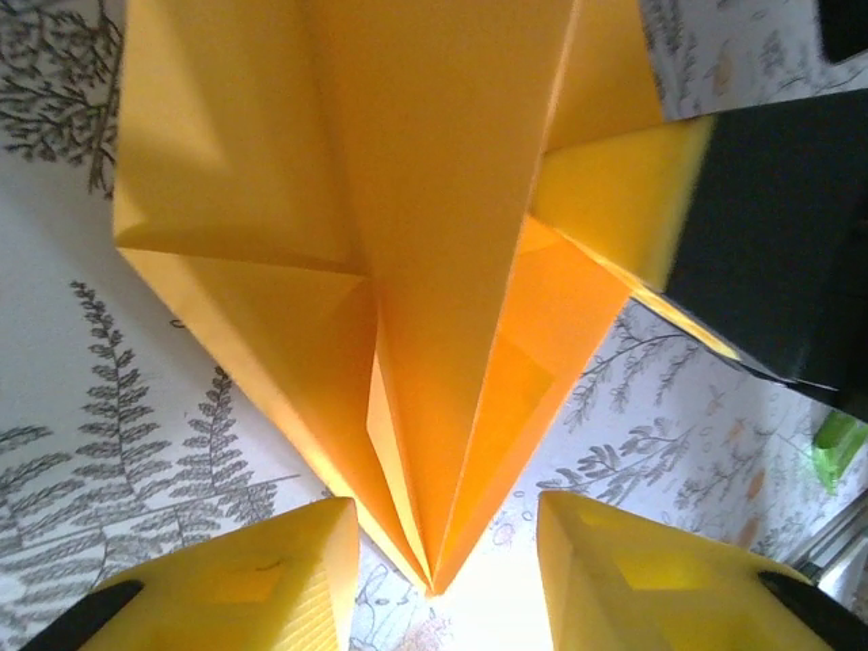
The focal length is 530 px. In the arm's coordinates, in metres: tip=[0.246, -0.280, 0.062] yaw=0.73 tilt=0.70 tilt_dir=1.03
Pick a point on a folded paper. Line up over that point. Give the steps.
Folded paper: at (446, 271)
Where the gripper would land: (357, 451)
Error right in the image ~ 0.007 m
Error up in the image ~ 0.042 m
Image right, in the arm's axes = (cos(yaw), sin(yaw)) = (cos(0.73), sin(0.73)) = (0.745, 0.667)
Image up, in the arm's axes = (-sin(yaw), cos(yaw)) = (-0.667, 0.745)
Move = error right * image right + error up * image up = 0.007 * (0.745, 0.667) + 0.042 * (-0.667, 0.745) = (-0.023, 0.036) m
New position = tip + move = (0.246, -0.280) + (-0.023, 0.036) = (0.223, -0.244) m
Length of the move = sqrt((-0.023)**2 + 0.036**2) = 0.043 m
Lined up before the move (within 0.02 m)? 0.043 >= 0.02, so no
